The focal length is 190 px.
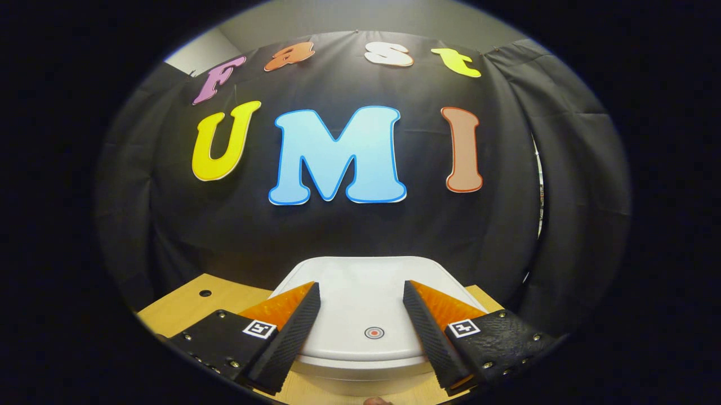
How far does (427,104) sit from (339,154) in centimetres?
32.1

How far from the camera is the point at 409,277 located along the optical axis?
0.661 ft

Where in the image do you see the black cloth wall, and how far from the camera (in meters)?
(360, 236), 0.459 meters

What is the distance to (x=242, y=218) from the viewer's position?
1.457 ft

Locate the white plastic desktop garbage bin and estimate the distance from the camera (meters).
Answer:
(360, 315), 0.128 meters

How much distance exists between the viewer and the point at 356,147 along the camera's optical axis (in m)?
0.417

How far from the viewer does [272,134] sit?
42.2 cm

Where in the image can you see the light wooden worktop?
(186, 306)

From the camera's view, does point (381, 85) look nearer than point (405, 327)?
No

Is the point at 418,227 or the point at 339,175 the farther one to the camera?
the point at 418,227

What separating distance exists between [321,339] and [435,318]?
81 millimetres

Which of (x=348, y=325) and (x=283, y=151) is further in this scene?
(x=283, y=151)

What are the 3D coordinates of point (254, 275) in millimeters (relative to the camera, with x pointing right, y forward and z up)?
(-363, 482, -259)

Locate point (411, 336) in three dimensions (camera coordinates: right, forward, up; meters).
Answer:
(0.036, 0.096, -0.108)

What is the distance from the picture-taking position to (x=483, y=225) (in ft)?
1.625

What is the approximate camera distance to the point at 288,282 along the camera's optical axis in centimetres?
18.1

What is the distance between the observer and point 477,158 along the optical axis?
454mm

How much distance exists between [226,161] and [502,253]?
988 millimetres

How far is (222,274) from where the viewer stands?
0.488 metres

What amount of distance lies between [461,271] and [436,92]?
0.689 m
